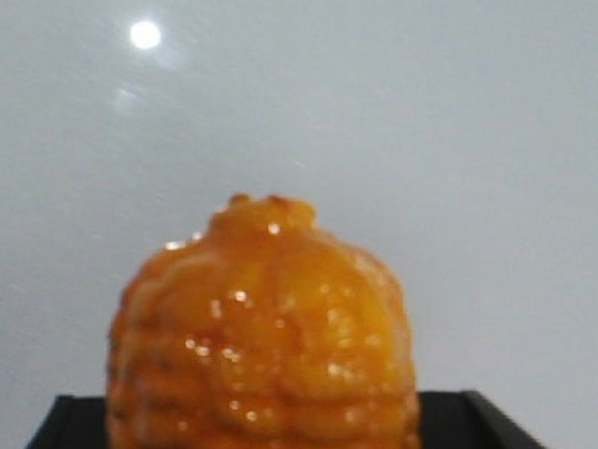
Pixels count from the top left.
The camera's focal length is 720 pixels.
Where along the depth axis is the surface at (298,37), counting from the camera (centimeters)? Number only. 25.6
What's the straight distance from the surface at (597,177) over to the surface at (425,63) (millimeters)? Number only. 71
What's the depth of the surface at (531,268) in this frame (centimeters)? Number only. 24.7
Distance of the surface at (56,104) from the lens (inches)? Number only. 9.4
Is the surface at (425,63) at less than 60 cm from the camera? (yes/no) yes
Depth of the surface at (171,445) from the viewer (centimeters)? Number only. 8.3
